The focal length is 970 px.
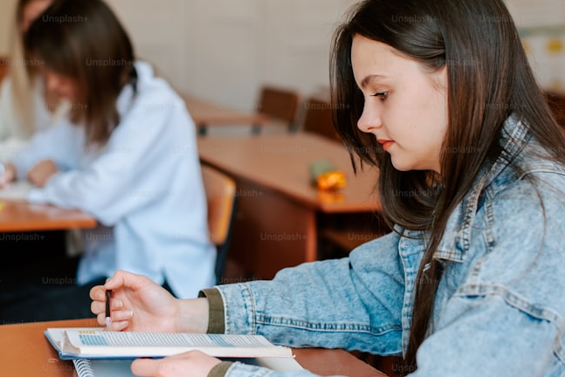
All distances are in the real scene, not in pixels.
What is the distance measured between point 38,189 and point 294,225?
29.6 inches

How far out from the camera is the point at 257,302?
1348mm

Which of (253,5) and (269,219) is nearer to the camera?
(269,219)

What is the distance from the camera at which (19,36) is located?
3.40 m

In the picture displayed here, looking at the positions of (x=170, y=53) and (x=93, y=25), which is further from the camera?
(x=170, y=53)

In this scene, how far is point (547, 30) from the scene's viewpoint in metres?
6.94

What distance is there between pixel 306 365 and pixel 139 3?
4.81m

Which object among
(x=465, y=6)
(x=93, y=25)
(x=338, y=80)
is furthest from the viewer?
(x=93, y=25)

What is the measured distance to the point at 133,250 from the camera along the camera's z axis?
98.3 inches

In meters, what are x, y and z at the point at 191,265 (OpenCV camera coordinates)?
(-0.24, 0.20, 2.53)

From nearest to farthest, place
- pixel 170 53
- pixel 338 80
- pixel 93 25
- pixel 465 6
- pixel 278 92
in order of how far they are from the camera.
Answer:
pixel 465 6
pixel 338 80
pixel 93 25
pixel 278 92
pixel 170 53

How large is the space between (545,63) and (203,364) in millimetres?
6267

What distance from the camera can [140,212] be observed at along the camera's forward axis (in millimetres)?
2504

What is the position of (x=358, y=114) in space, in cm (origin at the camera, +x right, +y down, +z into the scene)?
(10, -10, 134)

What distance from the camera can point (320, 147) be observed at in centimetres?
365

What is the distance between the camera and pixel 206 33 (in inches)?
240

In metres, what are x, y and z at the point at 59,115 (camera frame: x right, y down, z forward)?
(-0.71, -0.23, 3.09)

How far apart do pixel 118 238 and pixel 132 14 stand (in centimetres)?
356

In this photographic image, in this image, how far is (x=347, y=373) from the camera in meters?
1.26

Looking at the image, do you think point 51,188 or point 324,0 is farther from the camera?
point 324,0

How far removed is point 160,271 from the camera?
2.46 m

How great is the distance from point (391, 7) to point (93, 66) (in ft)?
4.86

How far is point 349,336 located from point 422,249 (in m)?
0.17
